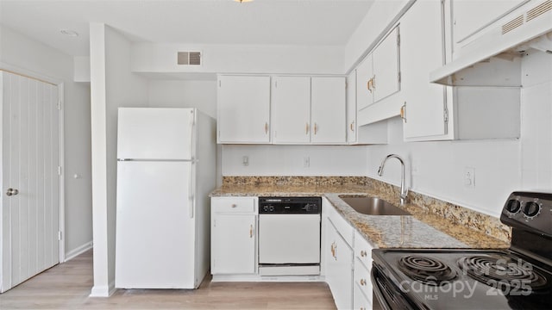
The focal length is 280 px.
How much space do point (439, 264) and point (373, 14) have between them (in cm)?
188

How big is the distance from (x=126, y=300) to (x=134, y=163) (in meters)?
1.21

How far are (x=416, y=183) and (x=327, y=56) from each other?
65.7 inches

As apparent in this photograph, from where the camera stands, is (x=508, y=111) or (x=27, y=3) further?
(x=27, y=3)

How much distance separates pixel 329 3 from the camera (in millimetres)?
2168

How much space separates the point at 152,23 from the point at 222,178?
1765 millimetres

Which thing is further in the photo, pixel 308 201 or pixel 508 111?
pixel 308 201

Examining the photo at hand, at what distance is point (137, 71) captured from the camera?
2984 mm

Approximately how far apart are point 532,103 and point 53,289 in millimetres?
3772

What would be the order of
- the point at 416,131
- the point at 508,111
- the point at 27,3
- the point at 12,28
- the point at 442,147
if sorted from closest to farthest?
the point at 508,111
the point at 416,131
the point at 442,147
the point at 27,3
the point at 12,28

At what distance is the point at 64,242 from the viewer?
319 centimetres

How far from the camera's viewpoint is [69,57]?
10.8ft

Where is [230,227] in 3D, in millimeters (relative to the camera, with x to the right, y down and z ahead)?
(-446, 717, 2732)

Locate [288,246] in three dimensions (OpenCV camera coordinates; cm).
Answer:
(12, 91, 275)

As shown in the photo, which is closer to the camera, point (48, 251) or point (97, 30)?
point (97, 30)

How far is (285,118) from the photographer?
305cm

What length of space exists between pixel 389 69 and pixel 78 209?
12.4 ft

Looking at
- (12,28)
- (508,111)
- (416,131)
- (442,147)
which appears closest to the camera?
(508,111)

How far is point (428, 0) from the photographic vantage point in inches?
56.0

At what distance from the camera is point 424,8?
4.78 ft

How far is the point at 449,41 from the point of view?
1.26 m

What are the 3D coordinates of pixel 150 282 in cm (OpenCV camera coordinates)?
(-114, 116, 252)

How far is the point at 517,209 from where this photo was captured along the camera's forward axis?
1.12 meters
